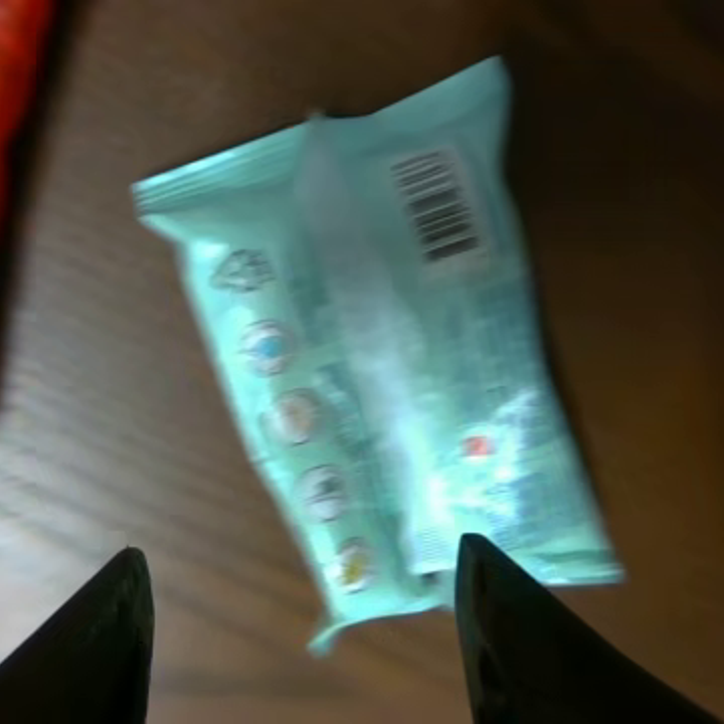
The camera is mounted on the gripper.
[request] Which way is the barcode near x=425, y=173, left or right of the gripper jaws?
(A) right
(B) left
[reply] A
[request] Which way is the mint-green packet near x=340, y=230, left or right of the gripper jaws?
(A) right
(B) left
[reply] A
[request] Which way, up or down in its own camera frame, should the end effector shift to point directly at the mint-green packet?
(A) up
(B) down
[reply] A
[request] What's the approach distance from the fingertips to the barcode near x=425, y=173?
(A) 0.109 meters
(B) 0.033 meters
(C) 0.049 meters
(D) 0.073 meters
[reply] D
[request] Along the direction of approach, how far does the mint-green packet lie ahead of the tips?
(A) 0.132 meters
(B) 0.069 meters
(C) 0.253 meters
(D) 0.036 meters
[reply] B
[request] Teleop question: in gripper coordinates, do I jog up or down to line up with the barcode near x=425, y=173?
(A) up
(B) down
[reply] A
